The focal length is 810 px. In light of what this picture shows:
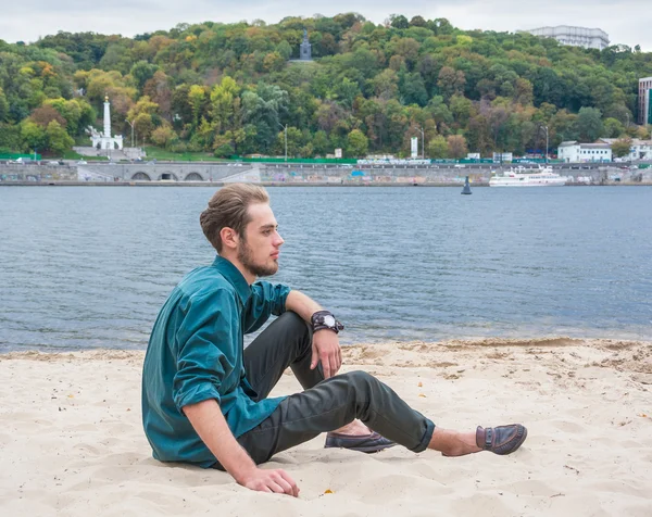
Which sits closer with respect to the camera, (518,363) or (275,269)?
(275,269)

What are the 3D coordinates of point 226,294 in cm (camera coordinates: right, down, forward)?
(-41, 15, 338)

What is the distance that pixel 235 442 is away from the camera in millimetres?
3312

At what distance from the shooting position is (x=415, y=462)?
154 inches

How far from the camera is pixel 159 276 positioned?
1856cm

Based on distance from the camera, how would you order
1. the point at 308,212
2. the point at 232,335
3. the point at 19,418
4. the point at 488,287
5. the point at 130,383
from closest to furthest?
the point at 232,335
the point at 19,418
the point at 130,383
the point at 488,287
the point at 308,212

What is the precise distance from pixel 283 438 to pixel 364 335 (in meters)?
7.74

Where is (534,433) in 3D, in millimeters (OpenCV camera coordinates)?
(1157, 976, 4500)

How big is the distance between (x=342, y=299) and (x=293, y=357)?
1094 centimetres

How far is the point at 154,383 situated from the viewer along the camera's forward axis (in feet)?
11.9

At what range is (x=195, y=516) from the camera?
10.3 ft

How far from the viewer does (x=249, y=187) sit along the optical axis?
3658 mm

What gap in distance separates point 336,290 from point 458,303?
112 inches

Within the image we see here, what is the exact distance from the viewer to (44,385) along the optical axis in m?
6.12

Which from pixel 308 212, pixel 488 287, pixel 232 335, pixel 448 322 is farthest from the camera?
pixel 308 212

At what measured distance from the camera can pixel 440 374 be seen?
6676mm

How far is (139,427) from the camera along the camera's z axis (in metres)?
4.78

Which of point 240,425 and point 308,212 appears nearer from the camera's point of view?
point 240,425

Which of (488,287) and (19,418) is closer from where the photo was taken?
(19,418)

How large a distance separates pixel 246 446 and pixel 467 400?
230 centimetres

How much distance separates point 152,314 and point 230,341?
9.89 m

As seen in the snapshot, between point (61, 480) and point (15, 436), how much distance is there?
0.94m

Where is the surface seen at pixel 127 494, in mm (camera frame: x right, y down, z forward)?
(-821, 979, 3352)
